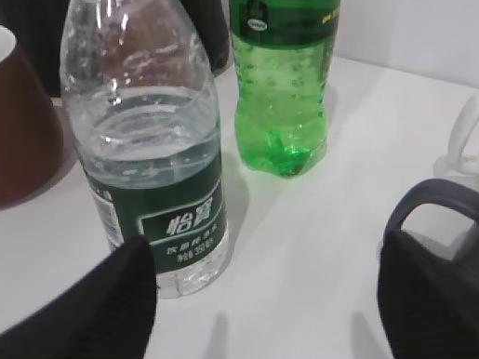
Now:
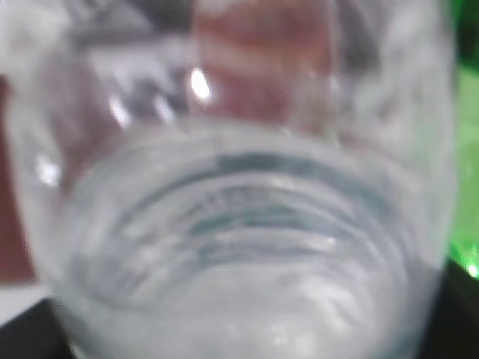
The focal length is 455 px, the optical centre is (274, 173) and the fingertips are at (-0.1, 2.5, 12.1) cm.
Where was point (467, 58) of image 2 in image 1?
[246, 37]
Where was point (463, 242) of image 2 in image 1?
[269, 131]
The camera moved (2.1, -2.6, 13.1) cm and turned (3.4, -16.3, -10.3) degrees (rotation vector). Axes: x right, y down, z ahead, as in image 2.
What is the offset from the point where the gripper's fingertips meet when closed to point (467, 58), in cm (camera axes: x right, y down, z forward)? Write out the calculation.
Same point in image 1: (246, 37)
Lens distortion: small
Corrected for the turn = (246, 37) rotated by (-3.4, 16.3, 10.3) degrees = (399, 71)
Shift in x = 399 − 467 = -68 px
Pixels from centre = 399 − 274 = 125 px
Depth = (focal length × move right − pixels from centre × move ahead) / shift = (455 × 2.1 − 125 × 13.1) / (-68) = (955.5 − 1637.5) / (-68) = -682 / (-68) = 10.0 cm
Right of the camera = (x − centre x) × depth / focal length = (467 − 274) × 10.0 / 455 = 4.2 cm
Down from the camera = (y − centre y) × depth / focal length = (58 − 173) × 10.0 / 455 = -2.5 cm
Offset = (right, down, depth) − fingertips = (4.2, -2.5, 10.0) − (-0.1, 2.5, 12.1) = (4.3, -5.0, -2.1) cm
Between the fingers? no
